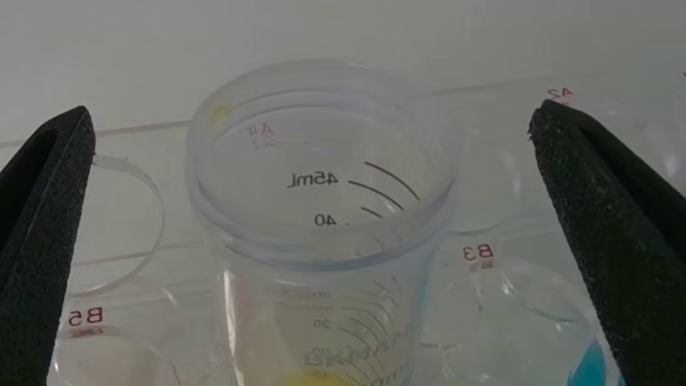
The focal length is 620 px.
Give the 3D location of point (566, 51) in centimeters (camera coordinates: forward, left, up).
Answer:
(39.4, -13.7, 8.8)

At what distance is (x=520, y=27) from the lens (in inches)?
15.82

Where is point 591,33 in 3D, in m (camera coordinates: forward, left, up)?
(0.407, -0.157, 0.102)

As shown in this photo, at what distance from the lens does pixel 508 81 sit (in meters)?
0.374

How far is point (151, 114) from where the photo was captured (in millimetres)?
326

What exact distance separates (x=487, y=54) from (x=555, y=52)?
4.3 centimetres

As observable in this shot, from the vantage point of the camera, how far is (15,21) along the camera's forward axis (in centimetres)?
35.0

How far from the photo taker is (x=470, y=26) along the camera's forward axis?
1.299ft

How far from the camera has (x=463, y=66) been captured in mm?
377

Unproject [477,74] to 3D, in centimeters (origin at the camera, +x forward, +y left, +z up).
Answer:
(37.5, -7.9, 7.1)

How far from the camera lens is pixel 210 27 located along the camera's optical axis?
36.7 cm

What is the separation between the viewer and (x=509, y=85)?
0.371 metres

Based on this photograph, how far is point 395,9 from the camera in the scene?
39.7 centimetres
